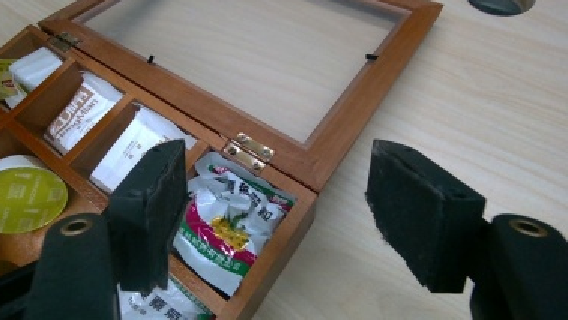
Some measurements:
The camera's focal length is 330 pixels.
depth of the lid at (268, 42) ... 28 cm.
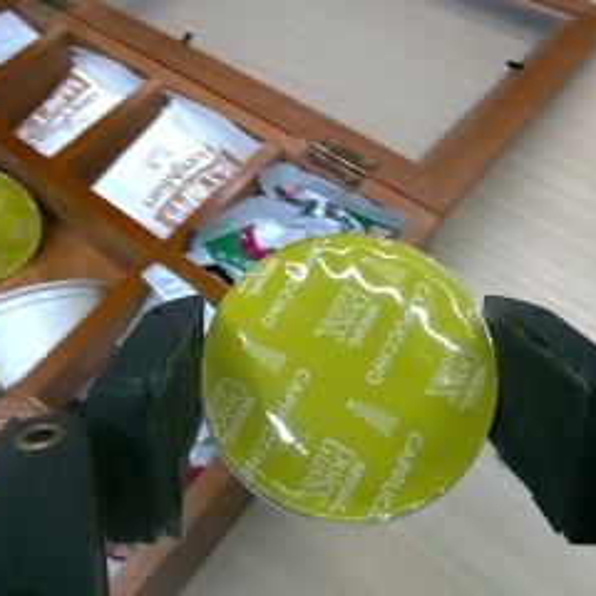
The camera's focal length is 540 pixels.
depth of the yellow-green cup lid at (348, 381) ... 8 cm.
